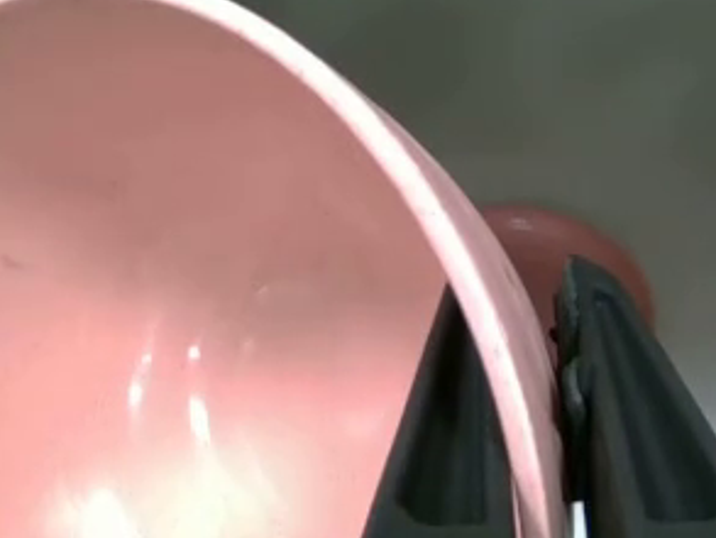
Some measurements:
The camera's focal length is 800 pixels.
point (81, 514) range from camera: 17.3 cm
depth reading for point (384, 355): 15.5 cm
closer: point (235, 101) or point (59, 451): point (235, 101)
point-to-point distance point (94, 99)–point (235, 101): 2.4 cm
point (367, 416) observed depth: 15.8 cm
